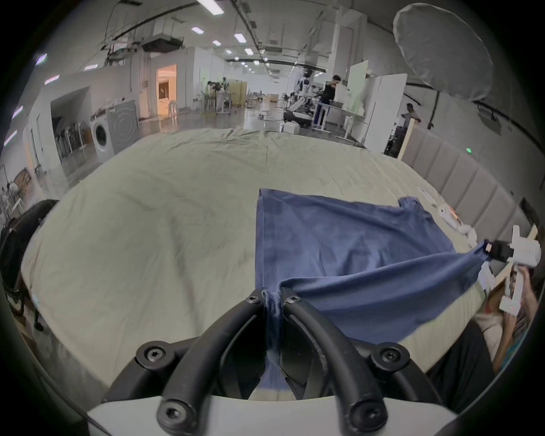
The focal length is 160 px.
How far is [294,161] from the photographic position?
1.808 ft

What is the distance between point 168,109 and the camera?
14.060 ft

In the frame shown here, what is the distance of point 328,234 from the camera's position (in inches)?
10.97

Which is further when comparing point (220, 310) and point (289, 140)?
point (289, 140)

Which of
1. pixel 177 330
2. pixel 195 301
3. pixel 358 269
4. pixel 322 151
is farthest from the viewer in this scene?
pixel 322 151

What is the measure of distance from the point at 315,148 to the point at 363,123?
3.48 m

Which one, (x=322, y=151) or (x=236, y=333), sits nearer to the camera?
(x=236, y=333)

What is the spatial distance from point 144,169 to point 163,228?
1.159ft

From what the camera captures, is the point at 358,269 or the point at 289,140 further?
the point at 289,140

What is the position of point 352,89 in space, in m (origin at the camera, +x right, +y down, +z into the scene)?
(2.012, -3.276, 2.913)

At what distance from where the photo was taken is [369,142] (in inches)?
107.89

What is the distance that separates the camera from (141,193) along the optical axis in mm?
334

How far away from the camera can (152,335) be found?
131 millimetres

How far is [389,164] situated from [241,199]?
95.4cm

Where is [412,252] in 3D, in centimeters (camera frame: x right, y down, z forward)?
(28.8, 7.0, 24.9)

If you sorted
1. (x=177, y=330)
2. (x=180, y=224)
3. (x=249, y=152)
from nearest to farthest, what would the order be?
(x=177, y=330) < (x=180, y=224) < (x=249, y=152)

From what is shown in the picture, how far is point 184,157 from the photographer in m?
0.50

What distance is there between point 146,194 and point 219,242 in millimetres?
266

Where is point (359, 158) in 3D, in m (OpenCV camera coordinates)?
(0.460, -0.323, 0.745)

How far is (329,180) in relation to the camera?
1.576 ft

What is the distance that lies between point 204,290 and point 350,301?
0.19m

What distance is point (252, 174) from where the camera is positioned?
442 millimetres

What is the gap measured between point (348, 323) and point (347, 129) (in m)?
4.32
